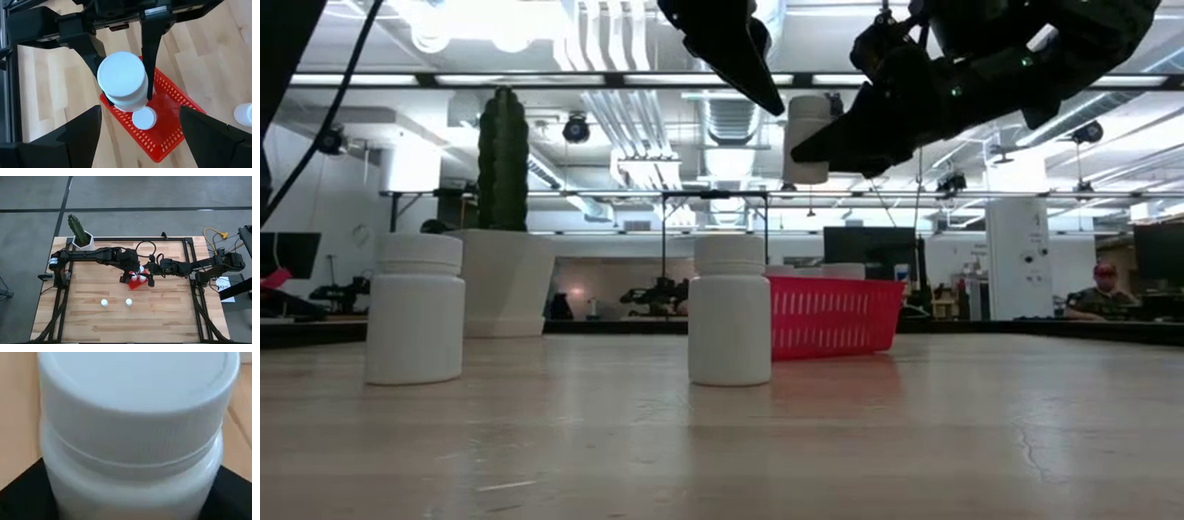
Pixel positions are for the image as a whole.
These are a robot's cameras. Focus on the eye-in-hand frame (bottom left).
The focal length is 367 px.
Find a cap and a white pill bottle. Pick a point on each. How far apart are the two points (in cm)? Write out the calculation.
Cap: pixel (137, 377), depth ≈ 5.6 cm
White pill bottle: pixel (138, 421), depth ≈ 5.3 cm
Gap in the image plane ≈ 0.7 cm
Depth gap = 5.6 − 5.3 = 0.3 cm
Total distance = √(gap in the image plane² + depth gap²) = √(0.7² + 0.3²) = 0.8 cm
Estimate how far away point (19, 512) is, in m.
0.07
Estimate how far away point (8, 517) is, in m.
0.07
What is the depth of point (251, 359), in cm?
48.4
